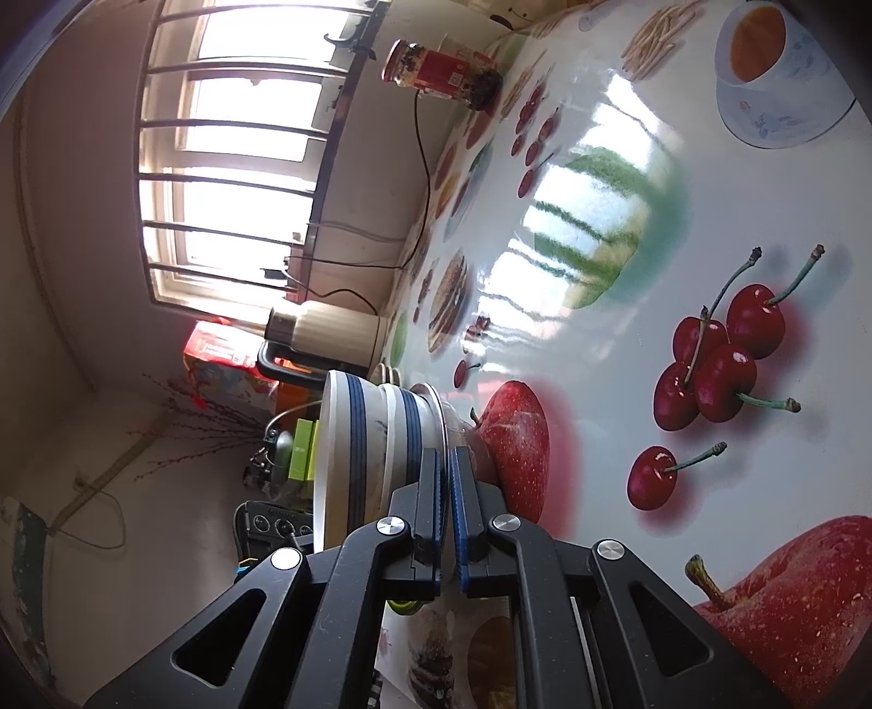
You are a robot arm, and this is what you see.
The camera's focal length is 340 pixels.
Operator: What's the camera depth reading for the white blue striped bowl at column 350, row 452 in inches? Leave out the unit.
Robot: 4.5
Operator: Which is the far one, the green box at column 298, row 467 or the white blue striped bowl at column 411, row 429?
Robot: green box
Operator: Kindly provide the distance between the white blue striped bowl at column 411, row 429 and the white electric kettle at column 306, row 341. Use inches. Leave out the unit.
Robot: 21.0
